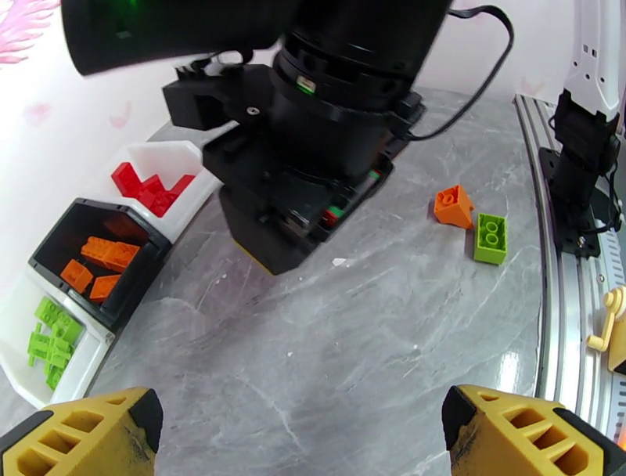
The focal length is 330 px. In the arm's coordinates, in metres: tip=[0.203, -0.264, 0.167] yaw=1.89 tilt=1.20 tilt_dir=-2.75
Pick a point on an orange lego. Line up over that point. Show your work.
Orange lego: at (453, 203)
Where the gripper would land: (345, 451)
Offset right in the picture ≈ 0.131 m
Offset up in the picture ≈ 0.216 m
Picture right, in the arm's axes = (cos(yaw), sin(yaw)) = (cos(1.89), sin(1.89)) = (-0.314, 0.949)
Picture up, in the arm's axes = (-sin(yaw), cos(yaw)) = (-0.949, -0.314)
Move = offset right × picture right + offset up × picture up = 0.131 × (-0.314, 0.949) + 0.216 × (-0.949, -0.314) = (-0.246, 0.056) m
New position = tip + move = (0.203, -0.264) + (-0.246, 0.056) = (-0.043, -0.208) m
Distance to move = √((-0.246)² + 0.056²) = 0.252 m
Lined up before moving (within 0.02 m)? 0.252 ≥ 0.02, so no
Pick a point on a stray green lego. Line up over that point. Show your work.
Stray green lego: at (490, 247)
Where the gripper would land: (345, 451)
Offset right in the picture ≈ 0.155 m
Offset up in the picture ≈ 0.161 m
Picture right, in the arm's axes = (cos(yaw), sin(yaw)) = (cos(1.89), sin(1.89)) = (-0.314, 0.949)
Picture up, in the arm's axes = (-sin(yaw), cos(yaw)) = (-0.949, -0.314)
Move = offset right × picture right + offset up × picture up = 0.155 × (-0.314, 0.949) + 0.161 × (-0.949, -0.314) = (-0.201, 0.097) m
New position = tip + move = (0.203, -0.264) + (-0.201, 0.097) = (0.002, -0.167) m
Distance to move = √((-0.201)² + 0.097²) = 0.223 m
Lined up before moving (within 0.02 m)? 0.223 ≥ 0.02, so no
